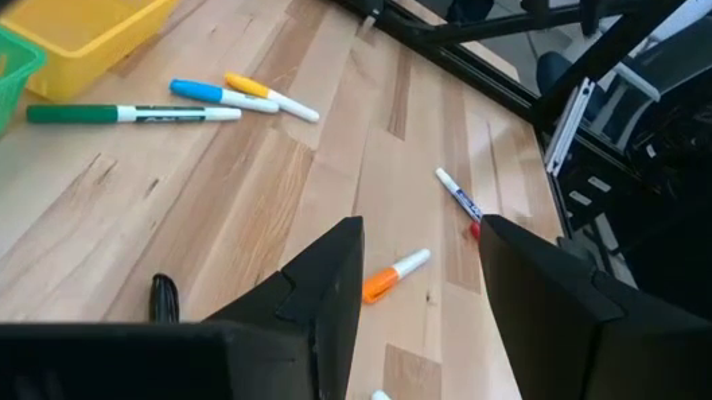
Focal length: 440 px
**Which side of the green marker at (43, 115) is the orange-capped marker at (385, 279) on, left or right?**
right

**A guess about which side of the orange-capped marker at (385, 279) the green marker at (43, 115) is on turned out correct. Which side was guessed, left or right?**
left

